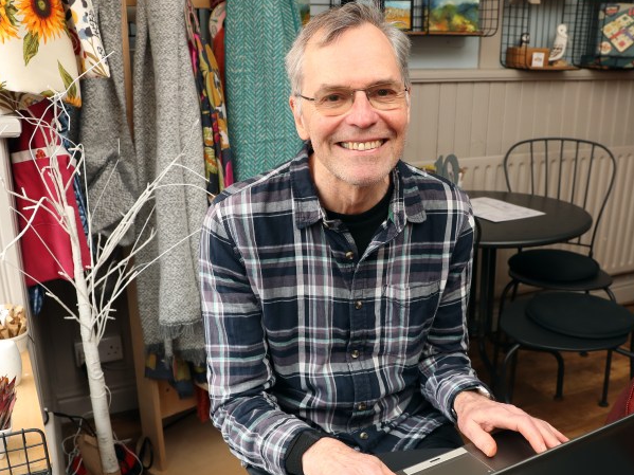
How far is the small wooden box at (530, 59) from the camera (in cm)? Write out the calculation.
Endpoints: (505, 57), (548, 59)
Real size ≈ 20.1 cm
Size in the image = √((548 − 505)² + (59 − 57)²) = 43 px
Focal length ≈ 670 px
Depth = focal length × real size / size in the image = 670 × 20.1 / 43 = 313.2 cm
